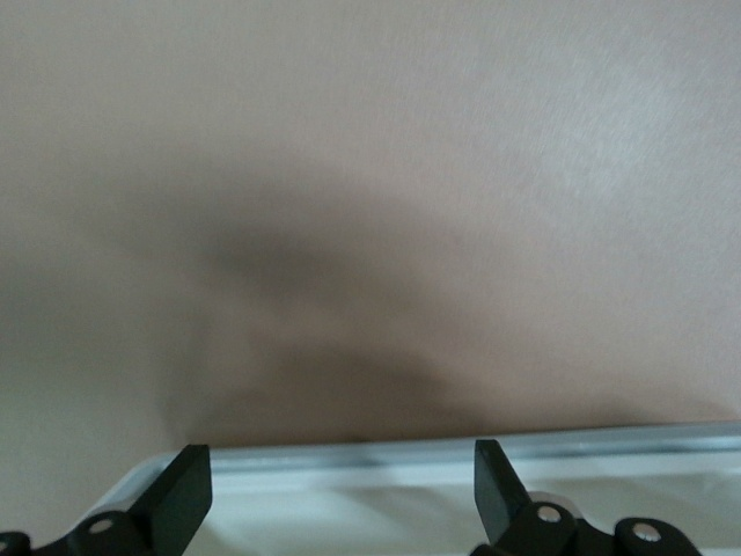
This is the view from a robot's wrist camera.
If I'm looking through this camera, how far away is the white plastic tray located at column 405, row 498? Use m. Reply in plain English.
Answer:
Somewhere near 0.193m.
